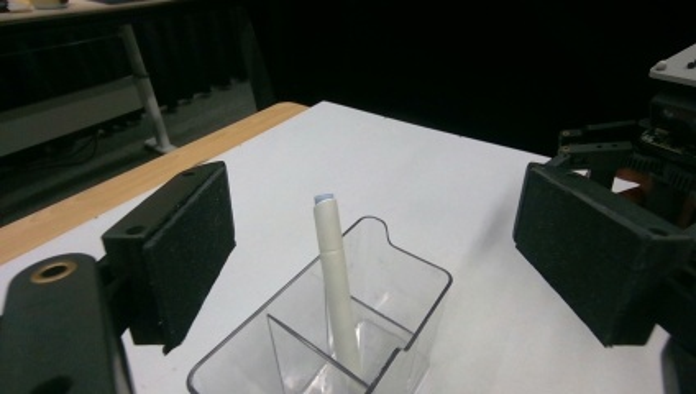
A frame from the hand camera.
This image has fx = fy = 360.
Does the camera see pixel (549, 289) at a greater distance than the white pen at (335, 288)? yes
Tell me the distance from the viewpoint to pixel (261, 196). The depth is 41.1 cm.
Looking at this photo, is pixel (160, 86) or pixel (486, 309) farther from where the picture was taken? Pixel (160, 86), I'd say.
Can you tell how far pixel (480, 365) is from the camera? Roughly 24.7 cm.
